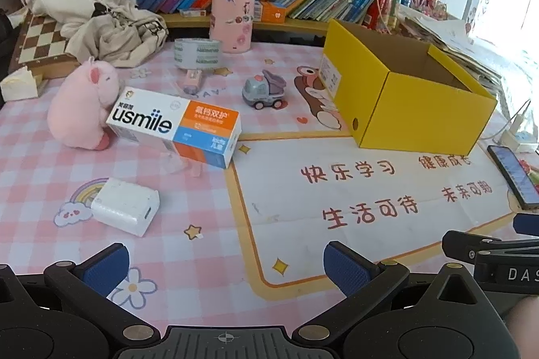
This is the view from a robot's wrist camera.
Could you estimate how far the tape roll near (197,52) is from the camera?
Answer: approx. 451 millimetres
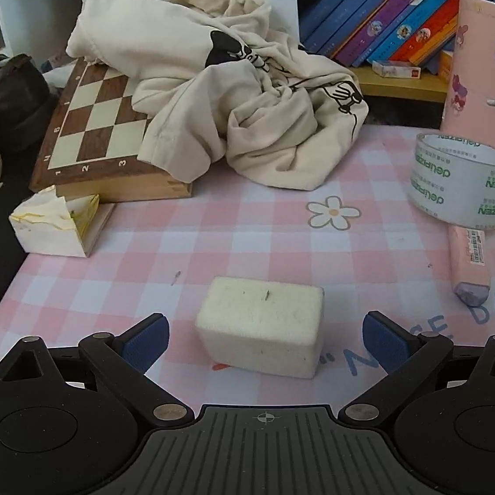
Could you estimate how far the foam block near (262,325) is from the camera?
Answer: approx. 130 millimetres
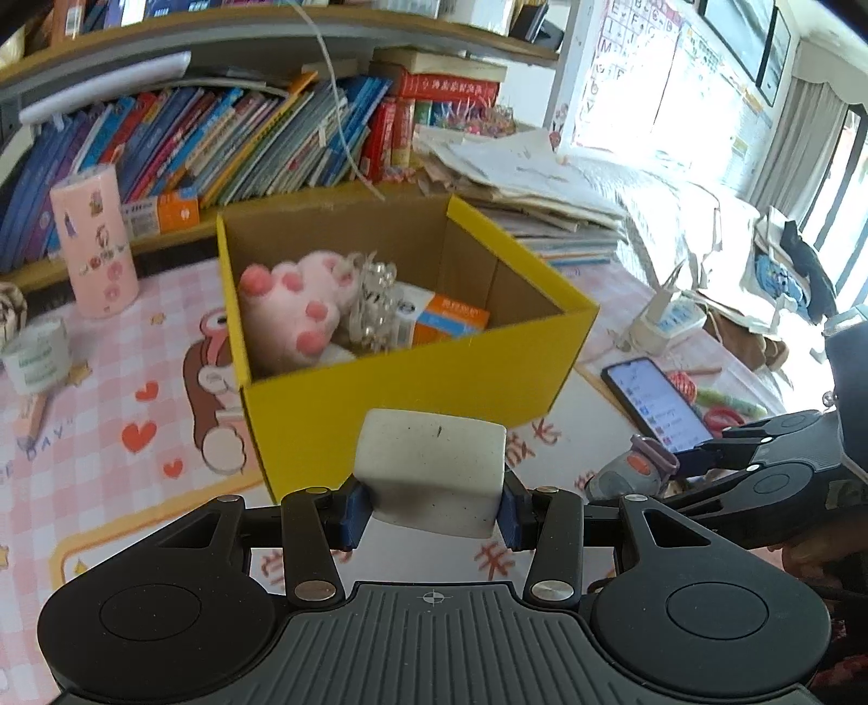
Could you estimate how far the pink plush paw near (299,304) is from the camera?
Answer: approx. 279 millimetres
